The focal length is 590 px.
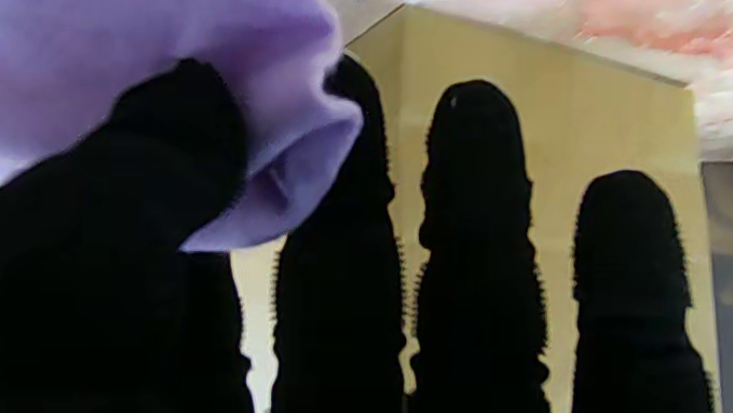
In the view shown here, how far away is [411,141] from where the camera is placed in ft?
0.877

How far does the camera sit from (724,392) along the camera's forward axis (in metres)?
0.586

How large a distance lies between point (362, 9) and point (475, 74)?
2.49 inches

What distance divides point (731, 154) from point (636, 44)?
32.3 centimetres

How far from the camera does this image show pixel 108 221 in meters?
0.065

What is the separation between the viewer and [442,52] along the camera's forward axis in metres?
0.277

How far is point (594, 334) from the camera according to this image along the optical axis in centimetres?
11.2

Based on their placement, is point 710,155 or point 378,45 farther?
point 710,155

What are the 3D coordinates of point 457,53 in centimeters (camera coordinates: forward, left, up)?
(28.2, -4.1, 7.0)

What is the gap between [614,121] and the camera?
34.0cm

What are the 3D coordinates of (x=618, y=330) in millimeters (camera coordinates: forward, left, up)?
(109, -45, -23)

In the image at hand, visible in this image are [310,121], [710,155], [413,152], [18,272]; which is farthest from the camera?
[710,155]

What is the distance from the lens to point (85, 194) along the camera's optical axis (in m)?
0.065

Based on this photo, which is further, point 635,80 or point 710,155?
point 710,155

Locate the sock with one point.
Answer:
(82,48)

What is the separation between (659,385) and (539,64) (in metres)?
0.232

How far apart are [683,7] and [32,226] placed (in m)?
0.293

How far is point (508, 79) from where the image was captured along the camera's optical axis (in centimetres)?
29.9
